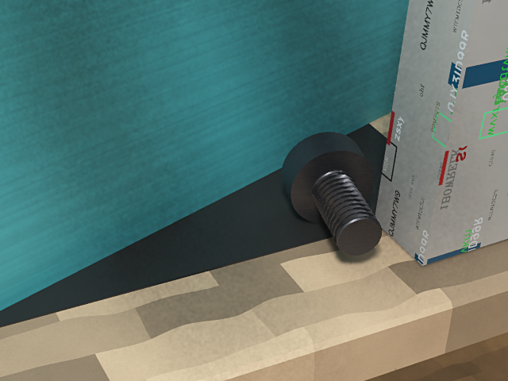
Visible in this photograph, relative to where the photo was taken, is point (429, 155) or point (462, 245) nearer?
point (429, 155)

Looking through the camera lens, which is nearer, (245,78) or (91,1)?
(91,1)

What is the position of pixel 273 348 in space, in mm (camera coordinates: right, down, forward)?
(7, 59, 360)

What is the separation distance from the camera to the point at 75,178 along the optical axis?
1.203 ft

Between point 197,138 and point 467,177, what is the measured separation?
114 millimetres

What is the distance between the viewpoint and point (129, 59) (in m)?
0.360

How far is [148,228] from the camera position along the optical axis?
411 mm

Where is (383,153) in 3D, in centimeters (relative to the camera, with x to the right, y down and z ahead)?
(6.5, -1.9, 48.3)

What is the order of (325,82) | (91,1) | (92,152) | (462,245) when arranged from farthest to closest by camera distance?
1. (325,82)
2. (462,245)
3. (92,152)
4. (91,1)

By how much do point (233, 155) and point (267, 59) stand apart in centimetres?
4.6

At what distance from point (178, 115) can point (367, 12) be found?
0.404 ft

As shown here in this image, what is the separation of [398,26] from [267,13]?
0.105 m

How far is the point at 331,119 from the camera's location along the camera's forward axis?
480 mm

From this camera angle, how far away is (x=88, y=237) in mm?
386

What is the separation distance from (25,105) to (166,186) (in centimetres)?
9.0

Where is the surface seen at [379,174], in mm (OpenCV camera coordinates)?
(61, -8, 466)

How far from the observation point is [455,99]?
362 mm

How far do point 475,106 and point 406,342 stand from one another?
0.098 metres

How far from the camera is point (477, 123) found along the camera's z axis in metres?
0.375

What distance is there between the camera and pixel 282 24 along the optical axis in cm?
41.8

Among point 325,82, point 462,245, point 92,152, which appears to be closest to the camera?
point 92,152

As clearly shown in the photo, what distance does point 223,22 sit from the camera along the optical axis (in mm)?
390

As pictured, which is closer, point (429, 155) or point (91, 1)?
point (91, 1)
